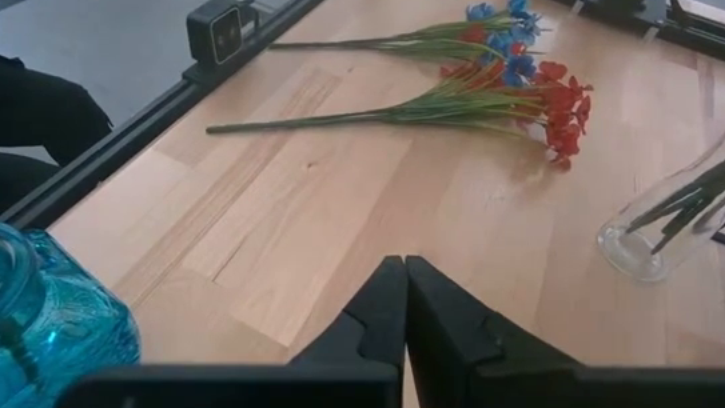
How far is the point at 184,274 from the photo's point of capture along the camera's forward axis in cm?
28.5

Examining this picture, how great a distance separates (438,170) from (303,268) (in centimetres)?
15.5

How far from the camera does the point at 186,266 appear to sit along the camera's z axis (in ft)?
0.95

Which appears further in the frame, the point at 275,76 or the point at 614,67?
the point at 614,67

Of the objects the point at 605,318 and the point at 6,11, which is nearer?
the point at 605,318

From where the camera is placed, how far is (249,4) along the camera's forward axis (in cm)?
42.8

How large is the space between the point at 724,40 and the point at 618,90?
9.31 inches

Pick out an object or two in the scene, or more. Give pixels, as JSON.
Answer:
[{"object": "clear glass vase", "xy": [689, 203]}, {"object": "blue glass jar", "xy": [8, 330]}]

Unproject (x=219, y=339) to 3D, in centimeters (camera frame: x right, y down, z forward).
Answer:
(-8.8, 8.3, 26.2)

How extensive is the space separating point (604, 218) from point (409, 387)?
0.24 metres

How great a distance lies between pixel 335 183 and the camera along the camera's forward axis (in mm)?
355

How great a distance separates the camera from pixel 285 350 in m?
0.27

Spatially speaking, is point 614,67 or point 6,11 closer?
point 614,67

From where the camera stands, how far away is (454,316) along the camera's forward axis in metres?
0.07

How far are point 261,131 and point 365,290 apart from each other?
319 millimetres

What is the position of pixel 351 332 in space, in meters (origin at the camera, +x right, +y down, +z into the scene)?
(-0.002, 0.020, 0.067)

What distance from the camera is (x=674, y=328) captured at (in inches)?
12.69

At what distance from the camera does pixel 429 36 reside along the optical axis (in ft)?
1.60
